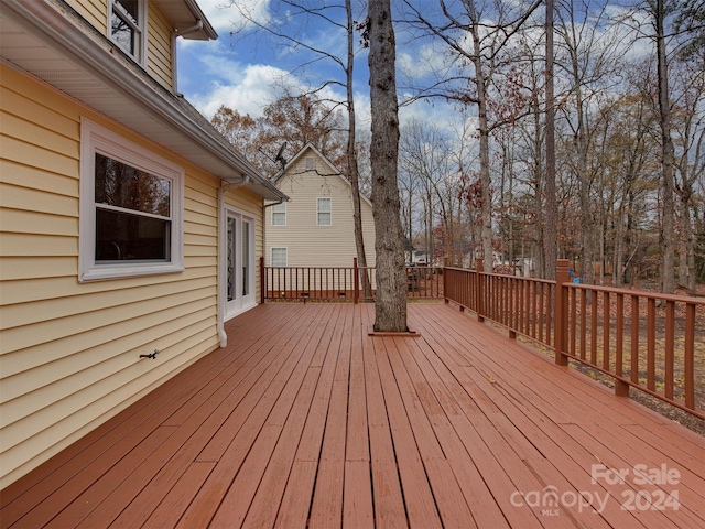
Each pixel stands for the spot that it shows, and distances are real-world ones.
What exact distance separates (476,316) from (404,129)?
13861mm

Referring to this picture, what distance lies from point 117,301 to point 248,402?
1189 mm

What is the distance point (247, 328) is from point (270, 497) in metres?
3.80

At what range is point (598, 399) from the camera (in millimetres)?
2555

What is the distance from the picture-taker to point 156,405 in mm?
2510

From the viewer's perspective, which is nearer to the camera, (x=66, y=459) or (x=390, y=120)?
(x=66, y=459)

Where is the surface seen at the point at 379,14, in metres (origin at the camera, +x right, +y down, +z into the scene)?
(0.35, -3.26, 4.50)

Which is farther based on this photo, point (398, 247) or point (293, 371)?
point (398, 247)

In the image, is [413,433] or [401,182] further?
[401,182]

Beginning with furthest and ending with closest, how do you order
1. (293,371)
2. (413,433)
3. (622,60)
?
(622,60)
(293,371)
(413,433)

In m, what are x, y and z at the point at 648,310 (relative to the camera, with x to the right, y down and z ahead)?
(1.90, 0.29, 2.21)

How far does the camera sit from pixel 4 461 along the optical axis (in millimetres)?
1613

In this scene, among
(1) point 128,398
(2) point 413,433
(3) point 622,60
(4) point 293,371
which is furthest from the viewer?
(3) point 622,60

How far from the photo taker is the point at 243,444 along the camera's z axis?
194 cm

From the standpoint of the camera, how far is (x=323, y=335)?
15.4 ft

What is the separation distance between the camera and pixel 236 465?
5.72 feet

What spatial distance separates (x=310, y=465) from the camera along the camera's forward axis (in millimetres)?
1738

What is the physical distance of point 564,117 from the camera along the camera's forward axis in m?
10.4

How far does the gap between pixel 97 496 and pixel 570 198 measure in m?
17.8

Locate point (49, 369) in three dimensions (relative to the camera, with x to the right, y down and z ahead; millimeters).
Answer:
(-1659, 575, 1883)

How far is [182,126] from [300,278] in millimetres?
10007

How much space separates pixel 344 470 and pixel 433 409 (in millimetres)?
915

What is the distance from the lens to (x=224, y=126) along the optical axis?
55.4 ft
